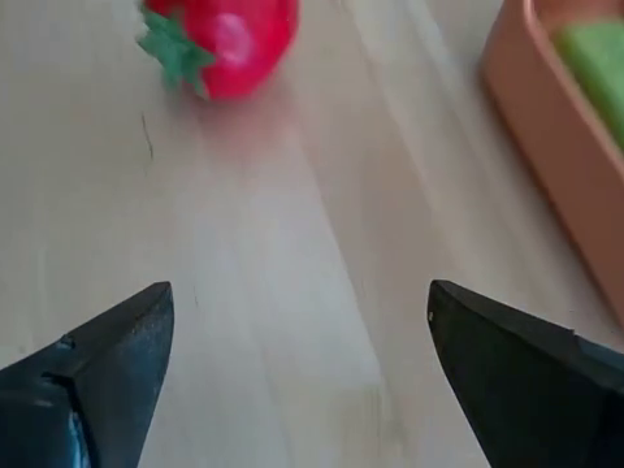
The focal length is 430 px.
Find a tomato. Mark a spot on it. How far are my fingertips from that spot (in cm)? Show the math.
Where the fingertips would meet: pixel (299, 307), depth ≈ 10.9 cm
Tomato: pixel (219, 40), depth ≈ 17.4 cm
Forward = object depth - fingertip depth = 17.4 - 10.9 = 6.5 cm
Right of the fingertips ≈ -2.7 cm
Down from the fingertips ≈ -9.8 cm
Total distance = √(forward² + right² + down²) = √(6.5² + (-2.7)² + (-9.8)²) = 12.1 cm
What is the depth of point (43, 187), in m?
0.203
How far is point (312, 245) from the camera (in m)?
0.193
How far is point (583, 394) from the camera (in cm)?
6.0
